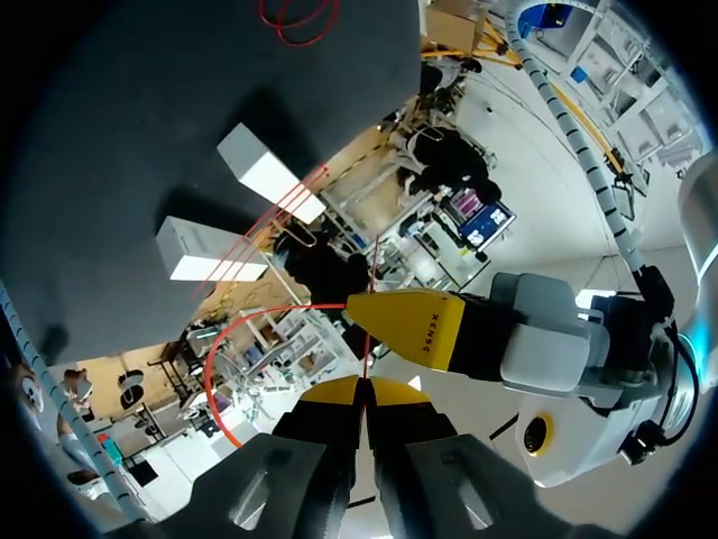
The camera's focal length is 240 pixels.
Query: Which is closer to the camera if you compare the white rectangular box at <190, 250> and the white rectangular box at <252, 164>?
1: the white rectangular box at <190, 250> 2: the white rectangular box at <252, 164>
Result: 2
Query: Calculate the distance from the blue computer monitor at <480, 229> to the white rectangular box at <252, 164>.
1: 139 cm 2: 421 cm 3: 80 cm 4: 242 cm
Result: 4
